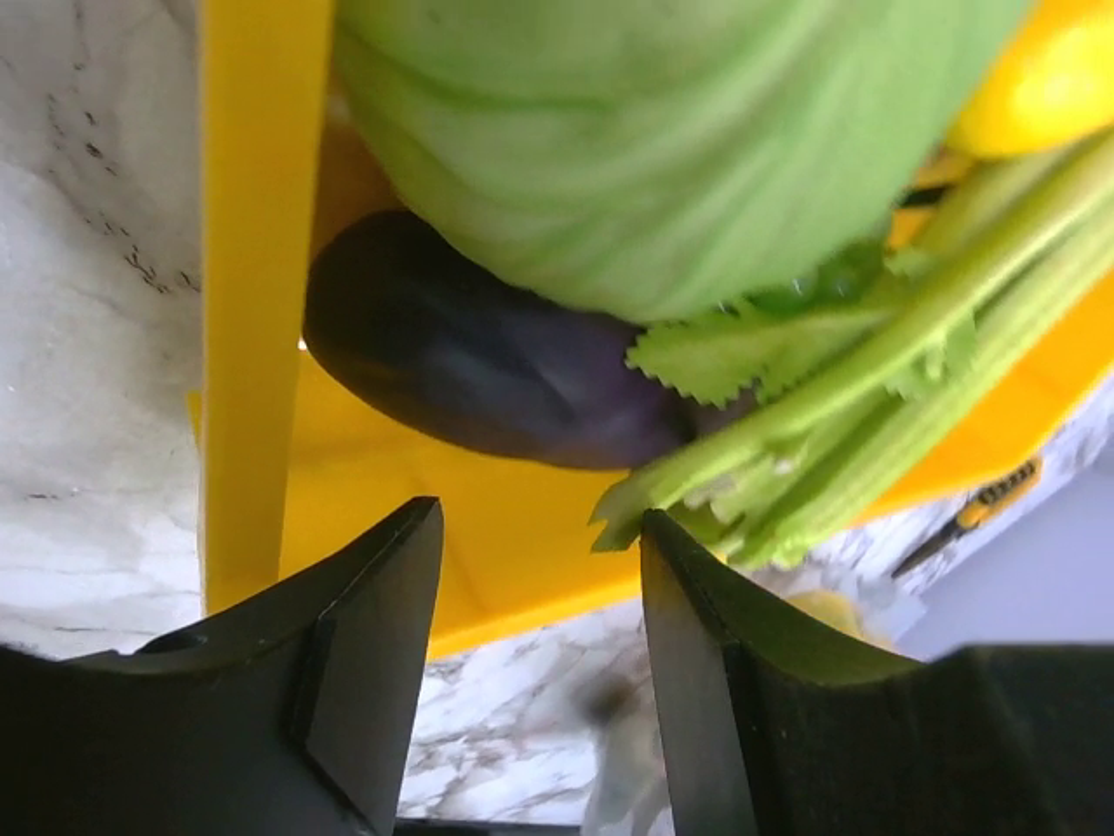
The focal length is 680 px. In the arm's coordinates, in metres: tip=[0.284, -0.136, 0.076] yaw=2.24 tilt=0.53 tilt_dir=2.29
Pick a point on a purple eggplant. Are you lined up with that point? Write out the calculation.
Purple eggplant: pixel (474, 361)
Where the gripper would land: (502, 466)
Gap right in the picture: about -0.003 m
Gap up in the picture: about 0.034 m
Picture right, in the arm's axes = (cos(yaw), sin(yaw)) = (cos(2.24), sin(2.24)) = (-0.620, 0.784)
Picture up, in the arm's axes = (-sin(yaw), cos(yaw)) = (-0.784, -0.620)
Move = gap right * picture right + gap up * picture up = -0.003 * (-0.620, 0.784) + 0.034 * (-0.784, -0.620) = (-0.025, -0.023) m
New position = tip + move = (0.284, -0.136) + (-0.025, -0.023) = (0.259, -0.159) m
Distance to move = sqrt((-0.025)^2 + (-0.023)^2) = 0.034 m
Lined up (within 0.02 m)? 0.034 >= 0.02, so no
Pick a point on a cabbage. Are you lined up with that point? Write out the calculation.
Cabbage: pixel (648, 161)
Where the gripper would land: (502, 466)
Gap right in the picture: about 0.008 m
Gap up in the picture: about 0.086 m
Picture right, in the arm's axes = (cos(yaw), sin(yaw)) = (cos(2.24), sin(2.24)) = (-0.620, 0.784)
Picture up, in the arm's axes = (-sin(yaw), cos(yaw)) = (-0.784, -0.620)
Move = gap right * picture right + gap up * picture up = 0.008 * (-0.620, 0.784) + 0.086 * (-0.784, -0.620) = (-0.072, -0.047) m
New position = tip + move = (0.284, -0.136) + (-0.072, -0.047) = (0.212, -0.183) m
Distance to move = sqrt((-0.072)^2 + (-0.047)^2) = 0.086 m
Lined up (within 0.02 m)? 0.086 >= 0.02, so no
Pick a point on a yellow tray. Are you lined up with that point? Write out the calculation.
Yellow tray: pixel (303, 465)
Where the gripper would land: (502, 466)
Gap right in the picture: about -0.040 m
Gap up in the picture: about -0.020 m
Picture right, in the arm's axes = (cos(yaw), sin(yaw)) = (cos(2.24), sin(2.24)) = (-0.620, 0.784)
Picture up, in the arm's axes = (-sin(yaw), cos(yaw)) = (-0.784, -0.620)
Move = gap right * picture right + gap up * picture up = -0.040 * (-0.620, 0.784) + (-0.020) * (-0.784, -0.620) = (0.040, -0.019) m
New position = tip + move = (0.284, -0.136) + (0.040, -0.019) = (0.324, -0.155) m
Distance to move = sqrt(0.040^2 + (-0.019)^2) = 0.044 m
Lined up (within 0.02 m)? 0.044 >= 0.02, so no
